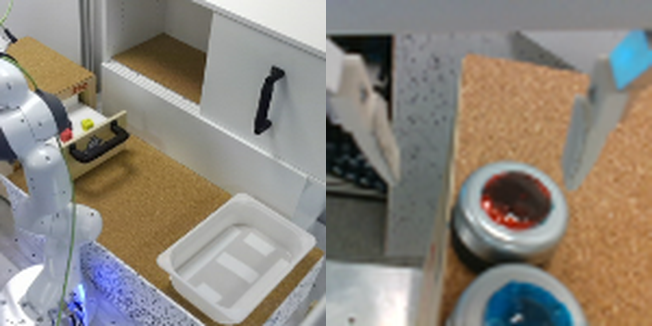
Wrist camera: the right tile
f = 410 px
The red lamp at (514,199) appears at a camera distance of 0.238 metres.
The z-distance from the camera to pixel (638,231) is 0.292 metres.
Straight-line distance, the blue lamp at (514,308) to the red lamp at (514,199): 0.067 metres.
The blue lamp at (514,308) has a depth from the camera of 0.189 metres.
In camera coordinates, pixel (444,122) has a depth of 1.241 metres.
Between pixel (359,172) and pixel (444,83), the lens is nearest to pixel (444,83).
